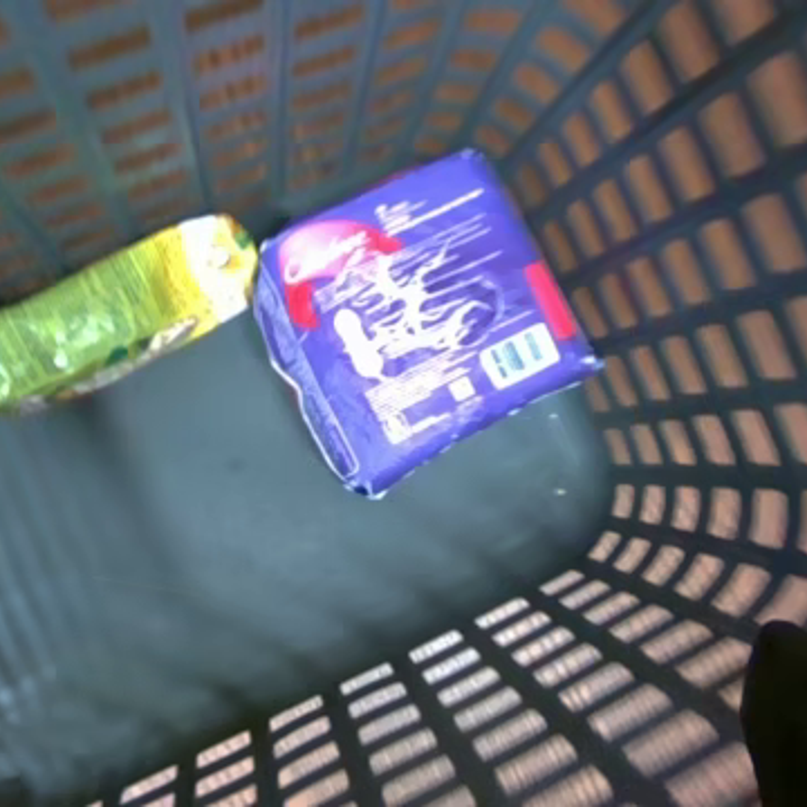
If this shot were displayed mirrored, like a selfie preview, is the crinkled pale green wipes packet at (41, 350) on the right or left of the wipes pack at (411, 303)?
right
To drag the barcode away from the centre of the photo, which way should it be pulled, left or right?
right
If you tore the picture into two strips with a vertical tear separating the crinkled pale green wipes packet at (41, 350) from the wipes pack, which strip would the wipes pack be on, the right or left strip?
right
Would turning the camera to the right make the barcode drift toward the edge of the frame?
no
